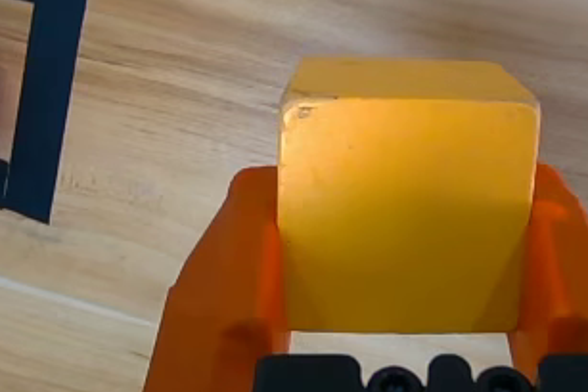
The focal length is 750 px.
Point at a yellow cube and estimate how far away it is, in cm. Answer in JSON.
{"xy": [408, 157], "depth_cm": 12.0}
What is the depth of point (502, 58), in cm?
25.8
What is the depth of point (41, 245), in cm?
29.4
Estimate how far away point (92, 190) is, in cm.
28.7
